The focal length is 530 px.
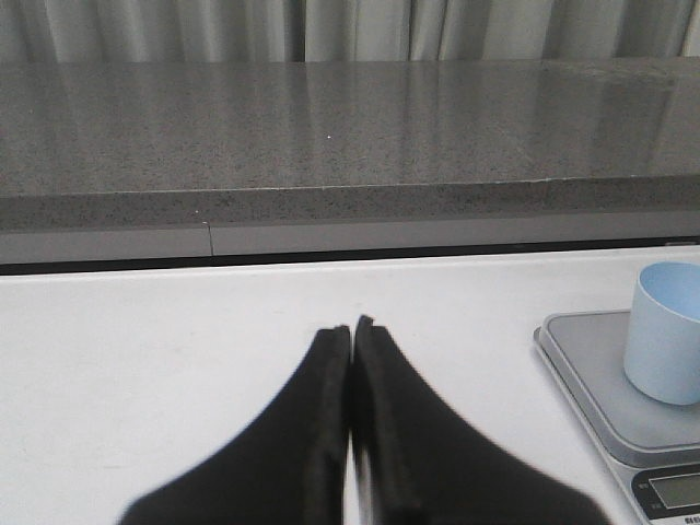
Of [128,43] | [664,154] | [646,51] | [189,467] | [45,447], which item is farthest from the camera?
[646,51]

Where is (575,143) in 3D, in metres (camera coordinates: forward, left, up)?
(0.685, -0.285, 0.120)

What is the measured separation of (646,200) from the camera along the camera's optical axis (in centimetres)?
61.0

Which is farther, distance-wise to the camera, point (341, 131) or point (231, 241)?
point (341, 131)

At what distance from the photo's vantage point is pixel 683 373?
0.37 meters

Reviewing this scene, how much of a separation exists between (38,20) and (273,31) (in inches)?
18.15

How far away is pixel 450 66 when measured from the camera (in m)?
1.08

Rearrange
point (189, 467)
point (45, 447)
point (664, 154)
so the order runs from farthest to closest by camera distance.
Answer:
point (664, 154) > point (45, 447) > point (189, 467)

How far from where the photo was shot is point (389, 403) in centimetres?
8.5

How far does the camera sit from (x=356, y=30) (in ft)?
3.64

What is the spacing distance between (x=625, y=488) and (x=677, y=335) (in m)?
0.11

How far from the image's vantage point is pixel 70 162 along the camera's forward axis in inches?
24.62

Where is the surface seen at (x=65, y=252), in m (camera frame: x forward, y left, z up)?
(0.589, 0.312, -0.015)

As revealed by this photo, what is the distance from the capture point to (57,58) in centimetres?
107.6

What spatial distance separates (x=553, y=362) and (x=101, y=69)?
96.3 centimetres

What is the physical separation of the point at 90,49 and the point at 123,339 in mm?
830

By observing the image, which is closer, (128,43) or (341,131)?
(341,131)

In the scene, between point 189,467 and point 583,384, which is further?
point 583,384

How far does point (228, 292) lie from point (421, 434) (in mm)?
510

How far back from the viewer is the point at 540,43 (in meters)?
1.15

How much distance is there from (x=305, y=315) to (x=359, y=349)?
0.43 meters

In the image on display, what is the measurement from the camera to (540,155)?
2.132 feet

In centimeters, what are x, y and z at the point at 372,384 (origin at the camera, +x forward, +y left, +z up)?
(9.3, -0.4, -2.5)
